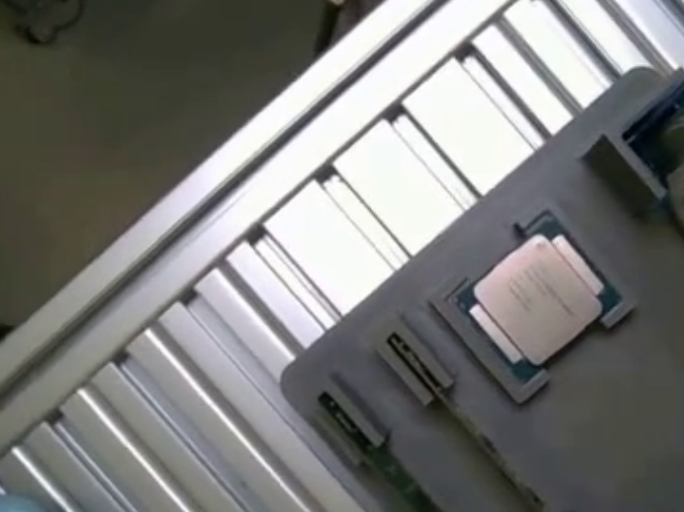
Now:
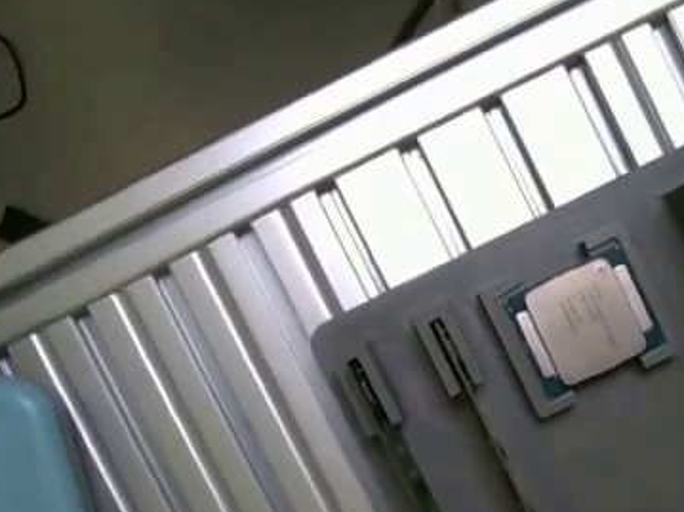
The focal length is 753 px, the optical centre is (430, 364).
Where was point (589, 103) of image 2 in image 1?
[489, 87]
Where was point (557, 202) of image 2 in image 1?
[483, 191]
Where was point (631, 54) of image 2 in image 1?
[517, 29]
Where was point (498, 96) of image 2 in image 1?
[400, 102]
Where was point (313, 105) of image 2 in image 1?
[224, 159]
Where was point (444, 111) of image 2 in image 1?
[355, 129]
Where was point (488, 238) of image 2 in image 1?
[426, 243]
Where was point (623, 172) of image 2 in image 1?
[539, 145]
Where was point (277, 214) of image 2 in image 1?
[217, 272]
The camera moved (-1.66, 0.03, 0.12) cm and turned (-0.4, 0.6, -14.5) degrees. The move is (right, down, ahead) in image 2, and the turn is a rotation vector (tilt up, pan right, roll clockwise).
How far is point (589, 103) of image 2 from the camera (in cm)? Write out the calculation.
Same point in image 1: (489, 87)
Lens distortion: small
Without the rotation = (489, 87) rotated by (0.4, -0.6, 14.5) degrees = (549, 104)
Shift in x = 549 − 589 = -40 px
Pixels from centre = 549 − 430 = 119 px
Depth = (focal length × move right − pixels from centre × move ahead) / shift = (753 × (-1.66) − 119 × 0.12) / (-40) = (-1249.98 − 14.28) / (-40) = -1264.26 / (-40) = 31.6 cm
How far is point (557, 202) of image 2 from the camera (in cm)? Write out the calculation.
Same point in image 1: (483, 191)
Lens distortion: small
Without the rotation = (483, 191) rotated by (0.4, -0.6, 14.5) degrees = (518, 203)
Shift in x = 518 − 557 = -39 px
Pixels from centre = 518 − 430 = 88 px
Depth = (focal length × move right − pixels from centre × move ahead) / shift = (753 × (-1.66) − 88 × 0.12) / (-39) = (-1249.98 − 10.56) / (-39) = -1260.54 / (-39) = 32.3 cm
